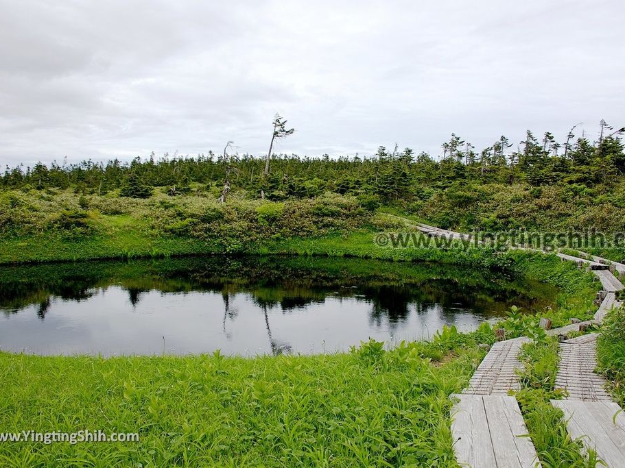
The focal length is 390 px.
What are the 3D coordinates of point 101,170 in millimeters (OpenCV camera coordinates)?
(-26376, -7961, 48556)

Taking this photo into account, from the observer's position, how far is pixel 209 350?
9801mm

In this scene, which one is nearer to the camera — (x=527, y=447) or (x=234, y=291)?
(x=527, y=447)

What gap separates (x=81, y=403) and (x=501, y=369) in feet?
17.8

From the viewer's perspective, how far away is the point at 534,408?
4021 millimetres

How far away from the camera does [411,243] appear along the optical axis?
81.3ft

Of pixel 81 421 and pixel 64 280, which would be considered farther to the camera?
pixel 64 280

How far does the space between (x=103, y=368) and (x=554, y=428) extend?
241 inches

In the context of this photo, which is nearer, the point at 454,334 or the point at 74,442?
the point at 74,442

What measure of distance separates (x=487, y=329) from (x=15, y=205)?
27.3 meters

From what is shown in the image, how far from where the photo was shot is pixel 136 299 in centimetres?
1510

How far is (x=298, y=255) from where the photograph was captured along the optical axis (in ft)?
84.9

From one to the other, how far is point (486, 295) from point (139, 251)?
781 inches

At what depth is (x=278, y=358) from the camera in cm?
666

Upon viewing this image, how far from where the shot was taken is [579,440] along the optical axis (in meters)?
3.26

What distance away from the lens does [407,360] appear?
559 centimetres

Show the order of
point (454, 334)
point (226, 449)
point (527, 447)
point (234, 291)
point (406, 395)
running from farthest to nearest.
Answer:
point (234, 291) → point (454, 334) → point (406, 395) → point (226, 449) → point (527, 447)

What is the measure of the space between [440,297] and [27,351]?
534 inches

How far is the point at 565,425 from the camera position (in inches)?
139

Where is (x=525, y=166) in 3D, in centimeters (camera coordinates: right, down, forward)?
(2003, -639, 3644)

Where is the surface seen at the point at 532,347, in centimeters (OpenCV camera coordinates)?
(344, 177, 606)

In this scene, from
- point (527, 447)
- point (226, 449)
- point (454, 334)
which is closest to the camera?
point (527, 447)

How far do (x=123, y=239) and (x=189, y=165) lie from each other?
2627 centimetres
